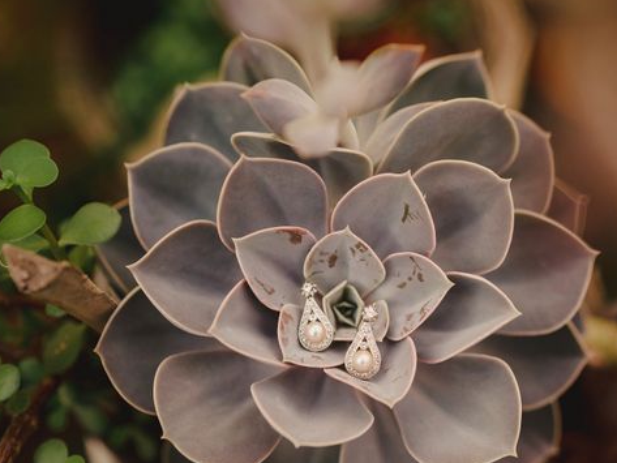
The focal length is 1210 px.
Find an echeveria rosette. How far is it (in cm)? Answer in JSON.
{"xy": [358, 249], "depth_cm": 35.1}
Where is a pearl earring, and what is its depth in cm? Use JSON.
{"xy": [364, 348], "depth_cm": 34.6}
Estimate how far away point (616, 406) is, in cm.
46.4
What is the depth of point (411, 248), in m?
0.351
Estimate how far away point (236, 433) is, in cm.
34.8
